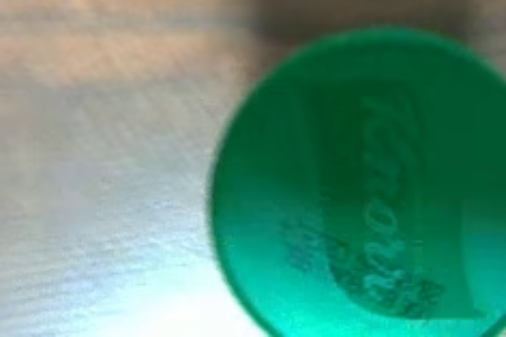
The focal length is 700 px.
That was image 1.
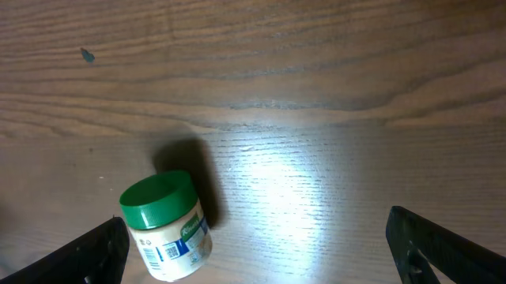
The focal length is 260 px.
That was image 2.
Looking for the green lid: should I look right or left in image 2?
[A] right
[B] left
B
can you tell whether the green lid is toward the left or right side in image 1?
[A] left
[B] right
B
